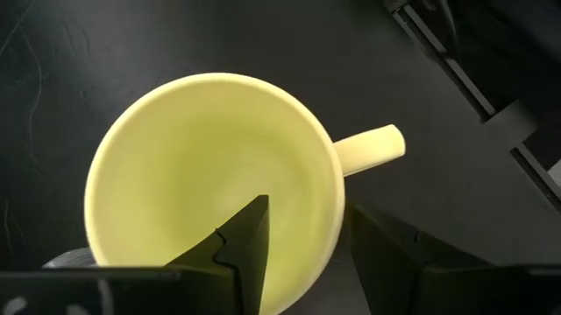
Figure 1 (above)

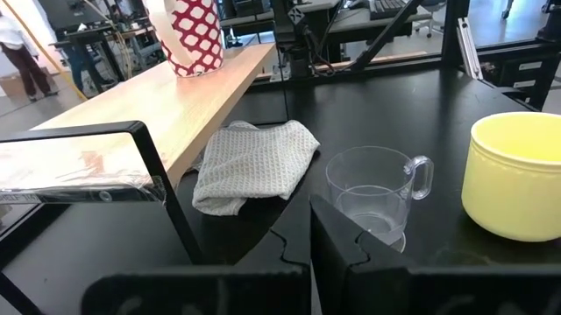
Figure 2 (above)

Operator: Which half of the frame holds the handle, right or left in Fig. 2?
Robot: right
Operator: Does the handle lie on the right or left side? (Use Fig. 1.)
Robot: right
